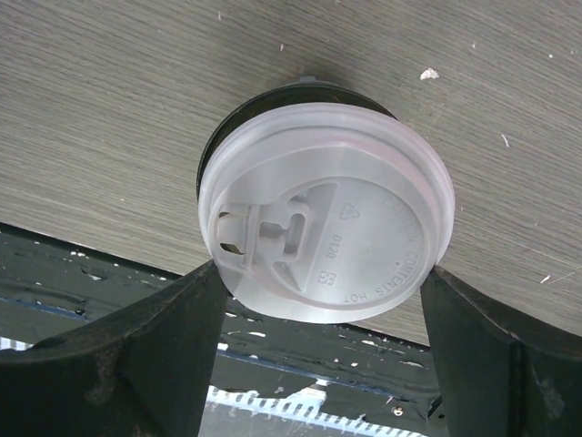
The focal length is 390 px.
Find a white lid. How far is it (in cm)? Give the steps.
Pixel: (326, 202)
Edges: (198, 213), (453, 213)
Span in the image = 453 - 198 = 255 px
Actual span ≈ 8.5 cm
Depth = focal length · actual span / span in the image = 390 · 8.5 / 255 = 13.0 cm
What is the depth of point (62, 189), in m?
0.248
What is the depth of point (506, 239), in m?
0.281
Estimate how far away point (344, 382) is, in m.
0.351
